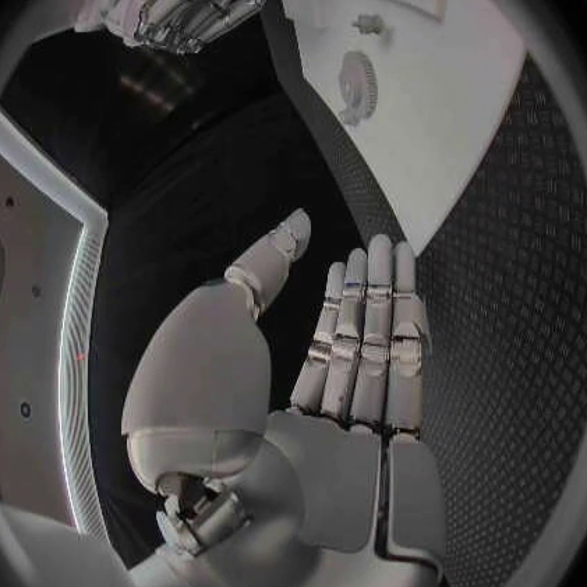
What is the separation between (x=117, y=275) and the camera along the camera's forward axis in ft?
3.095

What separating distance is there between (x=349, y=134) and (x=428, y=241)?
17.9 cm

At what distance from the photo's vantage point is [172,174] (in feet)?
3.890

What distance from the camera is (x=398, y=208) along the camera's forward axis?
0.616 ft

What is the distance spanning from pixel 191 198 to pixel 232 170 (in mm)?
296

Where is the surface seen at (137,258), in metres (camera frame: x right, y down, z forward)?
(-1.021, -0.197, 0.963)

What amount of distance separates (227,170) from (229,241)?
47.3 centimetres

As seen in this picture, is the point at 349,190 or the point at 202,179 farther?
the point at 202,179

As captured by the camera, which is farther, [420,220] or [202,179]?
[202,179]

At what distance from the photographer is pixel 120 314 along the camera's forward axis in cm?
84.7

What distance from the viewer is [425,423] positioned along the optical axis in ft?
0.669

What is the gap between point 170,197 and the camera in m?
1.096

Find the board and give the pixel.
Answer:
(431, 122)

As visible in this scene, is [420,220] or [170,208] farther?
[170,208]

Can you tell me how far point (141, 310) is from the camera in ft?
2.754

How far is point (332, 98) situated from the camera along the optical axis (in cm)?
24.0

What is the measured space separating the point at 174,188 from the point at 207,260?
686mm

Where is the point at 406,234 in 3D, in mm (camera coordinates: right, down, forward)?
(127, -53, 187)
